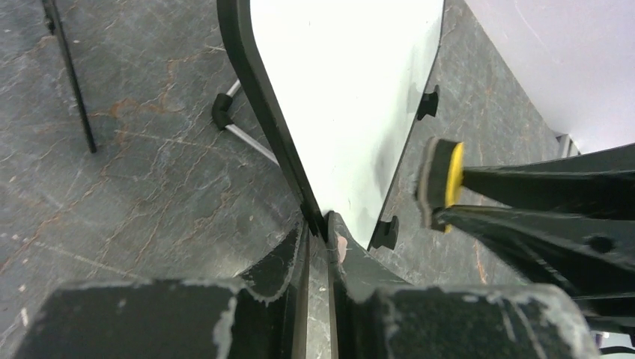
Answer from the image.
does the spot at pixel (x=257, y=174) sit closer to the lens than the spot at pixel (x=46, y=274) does Nope.
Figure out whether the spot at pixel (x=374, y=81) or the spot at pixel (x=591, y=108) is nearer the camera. The spot at pixel (x=374, y=81).
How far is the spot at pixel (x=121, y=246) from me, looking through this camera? Approximately 177 mm.
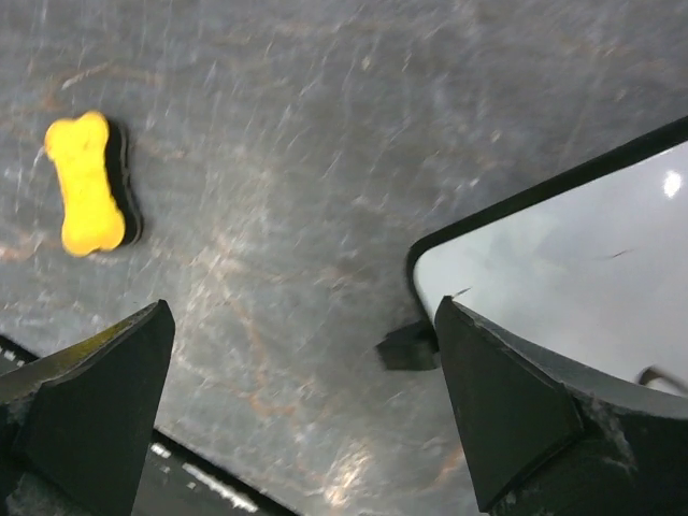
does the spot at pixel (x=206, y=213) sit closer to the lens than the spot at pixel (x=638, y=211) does Nope.
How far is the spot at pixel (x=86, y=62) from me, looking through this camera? Approximately 249 mm.
